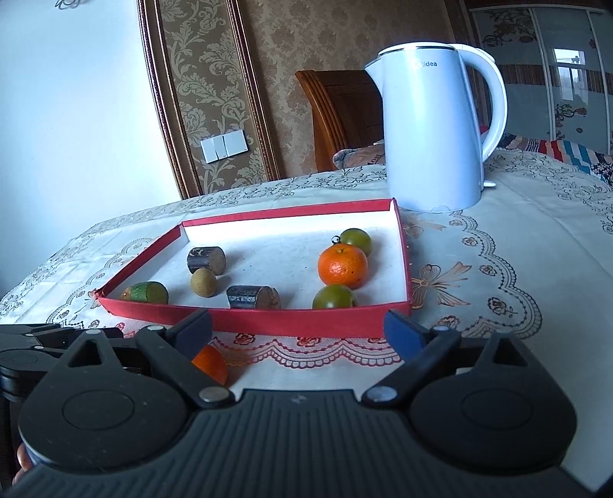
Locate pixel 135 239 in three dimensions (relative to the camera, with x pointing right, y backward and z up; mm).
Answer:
(-330, -516, 4)

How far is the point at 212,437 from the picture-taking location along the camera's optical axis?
4.2 centimetres

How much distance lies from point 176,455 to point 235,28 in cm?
125.9

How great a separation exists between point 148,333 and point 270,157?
112.3 centimetres

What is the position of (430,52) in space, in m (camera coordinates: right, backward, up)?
(0.167, -0.272, 0.238)

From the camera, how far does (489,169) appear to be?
46.7 centimetres

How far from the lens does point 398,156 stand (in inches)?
14.56

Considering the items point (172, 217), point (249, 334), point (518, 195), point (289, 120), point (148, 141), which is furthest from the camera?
point (289, 120)

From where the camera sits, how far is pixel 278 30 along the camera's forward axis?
1040 millimetres

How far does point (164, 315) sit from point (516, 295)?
30.6cm

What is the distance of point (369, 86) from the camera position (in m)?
1.303

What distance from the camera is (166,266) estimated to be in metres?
0.367

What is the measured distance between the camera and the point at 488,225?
0.287 meters

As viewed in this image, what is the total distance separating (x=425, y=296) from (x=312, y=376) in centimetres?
11.3

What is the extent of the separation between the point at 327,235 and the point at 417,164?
0.155 m

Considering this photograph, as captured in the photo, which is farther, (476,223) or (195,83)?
(195,83)

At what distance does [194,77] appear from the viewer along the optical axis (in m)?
0.877

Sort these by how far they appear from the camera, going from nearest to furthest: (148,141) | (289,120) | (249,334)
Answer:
(249,334), (148,141), (289,120)

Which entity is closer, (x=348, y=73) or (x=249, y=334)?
(x=249, y=334)

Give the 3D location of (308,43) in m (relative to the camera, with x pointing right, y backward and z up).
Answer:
(0.050, -1.141, 0.962)

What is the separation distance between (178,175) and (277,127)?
1.595 ft

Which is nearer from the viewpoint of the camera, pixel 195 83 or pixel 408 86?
pixel 408 86

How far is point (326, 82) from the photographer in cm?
117.0
